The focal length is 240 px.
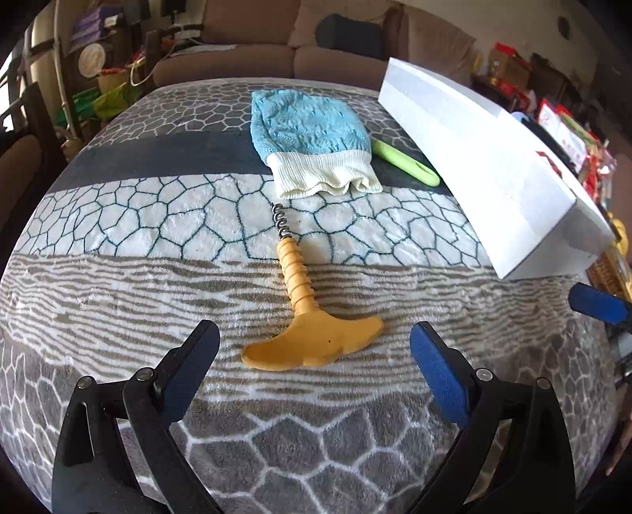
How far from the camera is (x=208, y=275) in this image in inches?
5.53

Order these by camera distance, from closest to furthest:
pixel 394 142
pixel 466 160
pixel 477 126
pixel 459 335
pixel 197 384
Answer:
pixel 197 384
pixel 459 335
pixel 477 126
pixel 466 160
pixel 394 142

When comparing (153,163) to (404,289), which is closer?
(404,289)

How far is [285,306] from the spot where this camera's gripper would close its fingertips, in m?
0.018

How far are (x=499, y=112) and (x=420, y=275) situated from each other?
0.533m

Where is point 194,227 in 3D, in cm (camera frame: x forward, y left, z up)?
(16.0, 8.6, 1.9)

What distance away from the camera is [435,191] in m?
0.236

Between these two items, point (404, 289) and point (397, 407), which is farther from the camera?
point (404, 289)

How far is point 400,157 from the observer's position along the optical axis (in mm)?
242

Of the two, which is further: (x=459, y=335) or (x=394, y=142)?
(x=394, y=142)

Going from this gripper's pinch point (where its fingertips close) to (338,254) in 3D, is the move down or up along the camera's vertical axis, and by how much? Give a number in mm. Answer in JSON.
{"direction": "up", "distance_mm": 35}

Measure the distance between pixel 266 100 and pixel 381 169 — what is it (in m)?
0.165

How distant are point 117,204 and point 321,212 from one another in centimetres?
18.2

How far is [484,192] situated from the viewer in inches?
7.03

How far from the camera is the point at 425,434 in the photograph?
0.323ft

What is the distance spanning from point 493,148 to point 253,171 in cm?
22.0

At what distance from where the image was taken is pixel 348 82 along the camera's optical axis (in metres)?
0.799

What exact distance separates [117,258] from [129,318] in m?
0.051

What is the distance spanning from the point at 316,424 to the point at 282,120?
28.8cm

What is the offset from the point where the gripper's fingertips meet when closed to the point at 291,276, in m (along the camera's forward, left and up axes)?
(0.008, 0.013, 0.022)

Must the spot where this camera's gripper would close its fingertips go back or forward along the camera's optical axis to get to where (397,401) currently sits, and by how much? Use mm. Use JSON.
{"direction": "back", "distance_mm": 20}

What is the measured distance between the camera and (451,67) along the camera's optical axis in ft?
3.355

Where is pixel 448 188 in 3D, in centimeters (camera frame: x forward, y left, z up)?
(24.6, -15.6, 7.7)

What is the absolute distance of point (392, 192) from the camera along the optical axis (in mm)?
219

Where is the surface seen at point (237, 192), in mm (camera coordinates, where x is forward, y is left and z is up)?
(188, 63, 51)

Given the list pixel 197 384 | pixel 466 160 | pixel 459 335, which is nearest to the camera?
pixel 197 384

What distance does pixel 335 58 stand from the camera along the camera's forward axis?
30.66 inches
